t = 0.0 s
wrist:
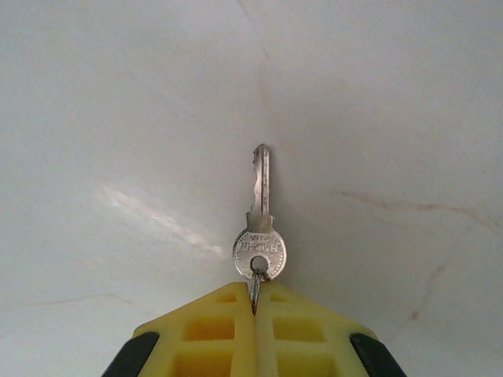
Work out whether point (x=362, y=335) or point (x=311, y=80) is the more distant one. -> point (x=311, y=80)
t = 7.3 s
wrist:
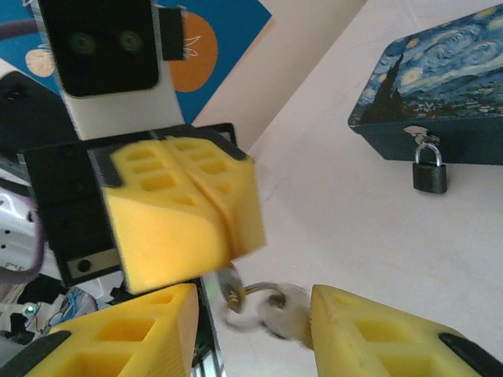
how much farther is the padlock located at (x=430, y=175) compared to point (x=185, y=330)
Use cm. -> 22.2
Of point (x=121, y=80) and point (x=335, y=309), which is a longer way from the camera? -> point (x=121, y=80)
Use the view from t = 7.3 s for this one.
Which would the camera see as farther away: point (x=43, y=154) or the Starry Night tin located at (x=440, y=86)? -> Starry Night tin located at (x=440, y=86)
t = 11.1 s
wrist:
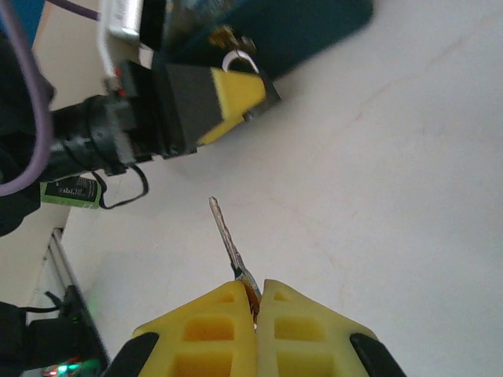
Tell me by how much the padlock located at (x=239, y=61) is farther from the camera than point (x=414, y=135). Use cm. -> 4.8
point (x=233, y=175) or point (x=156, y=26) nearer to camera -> point (x=156, y=26)
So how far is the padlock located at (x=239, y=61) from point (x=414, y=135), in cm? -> 13.0
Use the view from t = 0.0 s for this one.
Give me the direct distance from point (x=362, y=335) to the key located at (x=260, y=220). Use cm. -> 4.0
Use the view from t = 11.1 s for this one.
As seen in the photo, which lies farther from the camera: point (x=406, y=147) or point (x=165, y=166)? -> point (x=165, y=166)
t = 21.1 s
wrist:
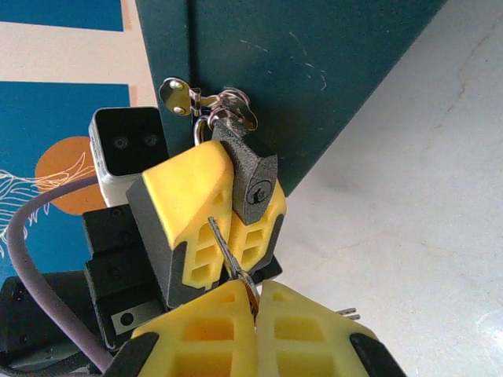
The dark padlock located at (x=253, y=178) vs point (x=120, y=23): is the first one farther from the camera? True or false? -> False
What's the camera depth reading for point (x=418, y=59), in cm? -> 16.0
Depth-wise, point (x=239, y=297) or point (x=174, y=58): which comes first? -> point (x=239, y=297)
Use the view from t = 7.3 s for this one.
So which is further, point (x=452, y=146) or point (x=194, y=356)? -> point (x=194, y=356)
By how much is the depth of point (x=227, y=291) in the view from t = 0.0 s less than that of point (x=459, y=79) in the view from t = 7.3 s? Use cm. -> 18.4
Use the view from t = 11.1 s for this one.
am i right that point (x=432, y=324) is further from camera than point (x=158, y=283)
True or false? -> False
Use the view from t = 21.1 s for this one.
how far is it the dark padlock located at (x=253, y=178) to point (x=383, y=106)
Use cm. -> 12.2
